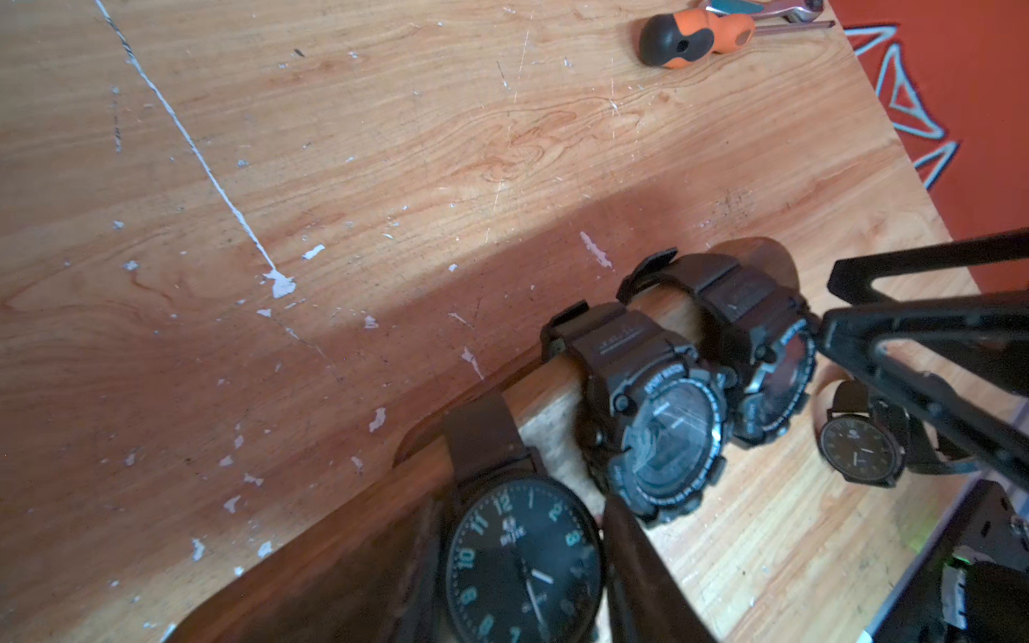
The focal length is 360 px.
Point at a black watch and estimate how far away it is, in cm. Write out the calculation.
Location: (648, 436)
Opposite edges: (576, 430), (725, 370)
Span in pixels = sqrt((725 - 576)^2 + (430 - 370)^2) = 161 px
True span ≈ 5.1 cm
Distance = focal length * true span / span in pixels = 360 * 5.1 / 161 = 11.4 cm
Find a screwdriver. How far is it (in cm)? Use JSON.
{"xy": [680, 36], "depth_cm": 24.7}
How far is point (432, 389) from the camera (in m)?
0.186
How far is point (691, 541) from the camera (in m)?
0.214
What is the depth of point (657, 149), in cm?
26.1
